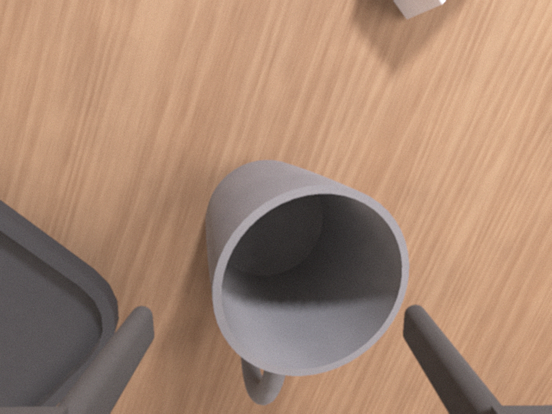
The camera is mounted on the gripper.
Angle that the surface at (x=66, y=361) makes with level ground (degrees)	0
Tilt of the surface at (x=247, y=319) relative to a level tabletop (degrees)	89
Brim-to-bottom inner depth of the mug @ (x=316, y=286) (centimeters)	8.6
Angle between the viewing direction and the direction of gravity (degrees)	20
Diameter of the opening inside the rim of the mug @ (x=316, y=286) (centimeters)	7.3
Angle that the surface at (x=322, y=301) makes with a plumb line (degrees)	1
